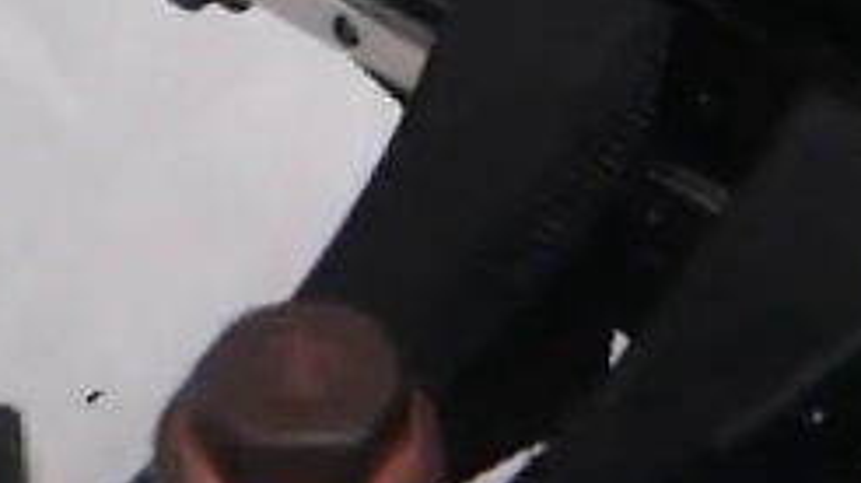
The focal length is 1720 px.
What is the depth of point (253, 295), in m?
0.353
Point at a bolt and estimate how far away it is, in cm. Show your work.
Location: (299, 397)
Edge pixels: (180, 402), (407, 402)
Apparent size = 407 − 180 = 227 px
True size ≈ 1.5 cm
Distance from the camera = focal length × true size / apparent size = 1720 × 1.5 / 227 = 11.4 cm
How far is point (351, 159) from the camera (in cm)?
40.3
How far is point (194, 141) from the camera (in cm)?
37.8
